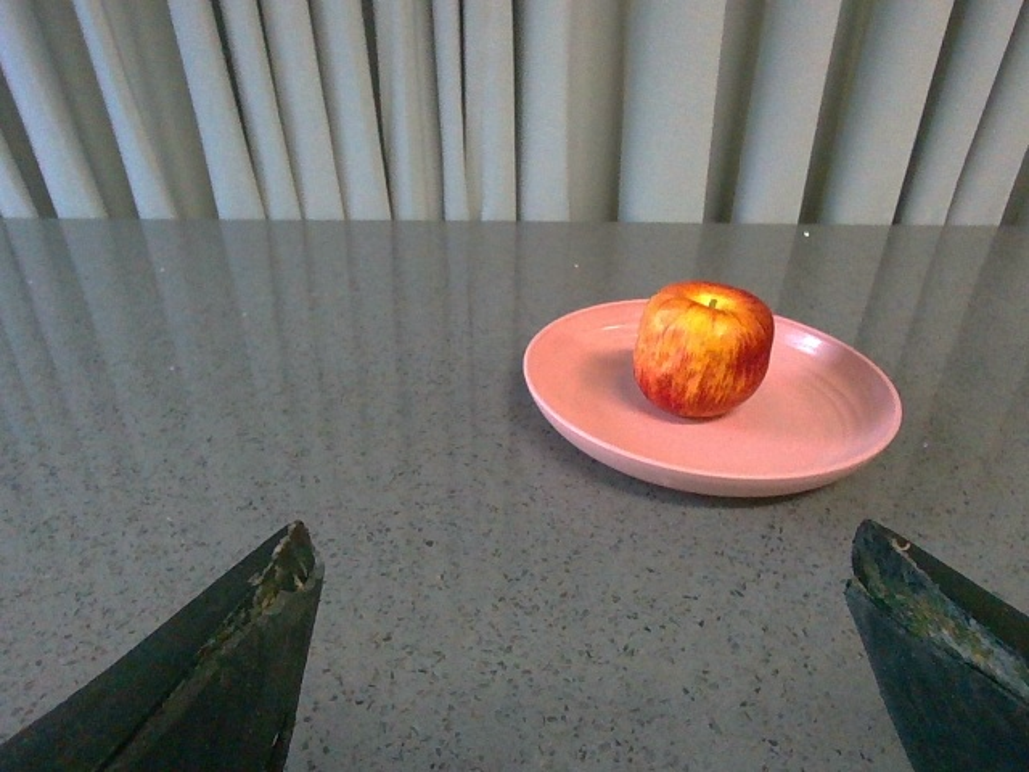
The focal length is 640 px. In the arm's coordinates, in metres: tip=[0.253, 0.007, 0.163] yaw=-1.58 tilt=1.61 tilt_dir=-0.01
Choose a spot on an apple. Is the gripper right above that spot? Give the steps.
Apple: pixel (703, 349)
Spot straight below the gripper: below the picture
Gap right in the picture: about 0.083 m
Gap up in the picture: about 0.202 m
Picture right, in the arm's axes = (cos(yaw), sin(yaw)) = (cos(-1.58), sin(-1.58)) = (-0.009, -1.000)
Picture up, in the arm's axes = (-sin(yaw), cos(yaw)) = (1.000, -0.009)
Move = gap right * picture right + gap up * picture up = 0.083 * (-0.009, -1.000) + 0.202 * (1.000, -0.009) = (0.201, -0.085) m
Goal = tip + move = (0.253, 0.007) + (0.201, -0.085) = (0.454, -0.078) m
Distance to move = sqrt(0.201^2 + (-0.085)^2) = 0.218 m
Lined up (within 0.02 m)? 0.218 >= 0.02, so no
